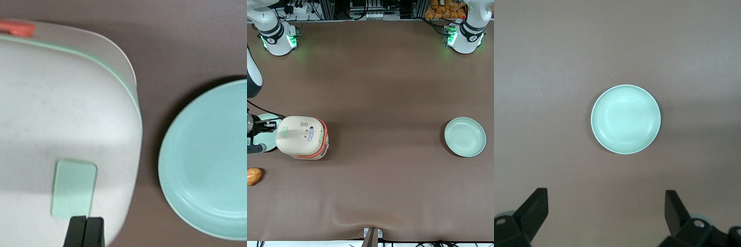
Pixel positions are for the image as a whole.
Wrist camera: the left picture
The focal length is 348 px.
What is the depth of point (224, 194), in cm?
41.2
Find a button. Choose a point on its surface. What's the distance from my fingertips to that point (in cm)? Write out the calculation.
Where the fingertips would meet: pixel (90, 227), depth ≈ 15.5 cm
Button: pixel (73, 189), depth ≈ 21.8 cm
Ahead = object depth - fingertip depth = 21.8 - 15.5 = 6.3 cm
Right of the fingertips ≈ -1.5 cm
Down from the fingertips ≈ -0.2 cm
Total distance = sqrt(ahead^2 + right^2 + down^2) = sqrt(6.3^2 + (-1.5)^2 + (-0.2)^2) = 6.5 cm
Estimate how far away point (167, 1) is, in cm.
35.4
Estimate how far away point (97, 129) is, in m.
0.208
